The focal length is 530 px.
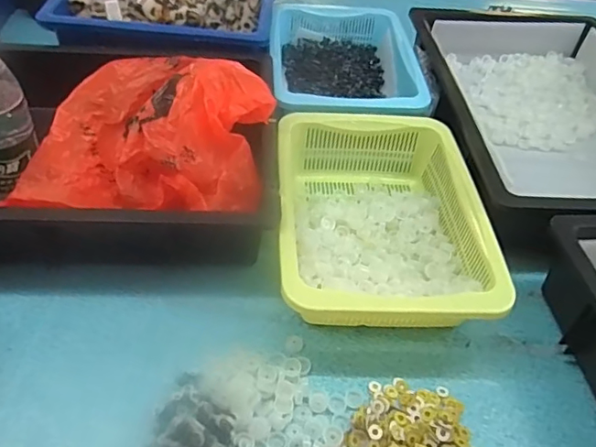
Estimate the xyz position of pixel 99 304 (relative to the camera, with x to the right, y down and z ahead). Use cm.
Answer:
(-19.4, 7.8, 51.6)

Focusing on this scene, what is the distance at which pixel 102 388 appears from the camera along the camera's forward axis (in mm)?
459

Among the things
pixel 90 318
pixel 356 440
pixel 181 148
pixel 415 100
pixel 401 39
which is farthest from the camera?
pixel 401 39

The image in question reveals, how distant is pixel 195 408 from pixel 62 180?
0.247m

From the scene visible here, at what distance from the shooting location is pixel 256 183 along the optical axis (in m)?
0.551

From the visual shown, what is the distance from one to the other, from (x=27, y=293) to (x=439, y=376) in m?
0.400

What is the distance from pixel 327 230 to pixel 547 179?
34.6 cm

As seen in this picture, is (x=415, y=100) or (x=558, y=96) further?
(x=558, y=96)

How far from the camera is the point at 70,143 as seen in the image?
0.538 meters

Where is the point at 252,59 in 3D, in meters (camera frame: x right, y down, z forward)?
(-0.063, -0.225, 0.708)

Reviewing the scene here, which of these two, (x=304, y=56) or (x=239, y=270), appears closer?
(x=239, y=270)

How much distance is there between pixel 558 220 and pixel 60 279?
49.2 centimetres

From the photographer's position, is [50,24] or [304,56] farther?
[304,56]

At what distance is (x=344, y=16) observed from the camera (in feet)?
2.873

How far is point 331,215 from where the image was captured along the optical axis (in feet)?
1.952

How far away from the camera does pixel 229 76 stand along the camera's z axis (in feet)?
1.906

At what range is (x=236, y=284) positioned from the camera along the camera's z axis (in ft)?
1.817

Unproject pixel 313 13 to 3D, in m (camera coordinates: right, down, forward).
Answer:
(0.026, -0.358, 0.881)

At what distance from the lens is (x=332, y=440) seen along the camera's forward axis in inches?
17.42

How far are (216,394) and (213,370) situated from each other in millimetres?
24

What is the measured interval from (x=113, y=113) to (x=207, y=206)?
18.4 cm

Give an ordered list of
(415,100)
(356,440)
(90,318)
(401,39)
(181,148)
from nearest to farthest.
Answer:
(356,440), (90,318), (181,148), (415,100), (401,39)

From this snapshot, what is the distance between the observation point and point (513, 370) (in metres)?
0.515
